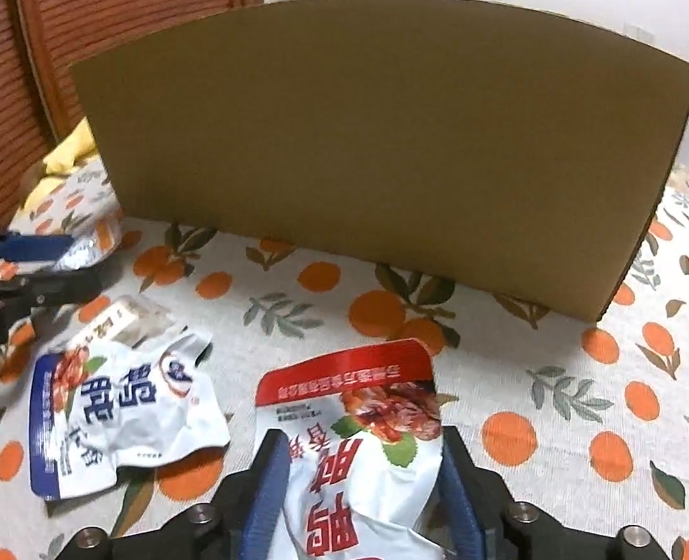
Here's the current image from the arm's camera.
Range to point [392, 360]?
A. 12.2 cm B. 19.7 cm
A
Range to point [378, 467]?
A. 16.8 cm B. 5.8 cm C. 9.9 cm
C
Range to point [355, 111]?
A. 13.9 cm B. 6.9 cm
A
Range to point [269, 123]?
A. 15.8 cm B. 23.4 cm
A
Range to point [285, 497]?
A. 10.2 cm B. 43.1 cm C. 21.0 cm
A
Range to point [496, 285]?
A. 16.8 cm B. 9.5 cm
A
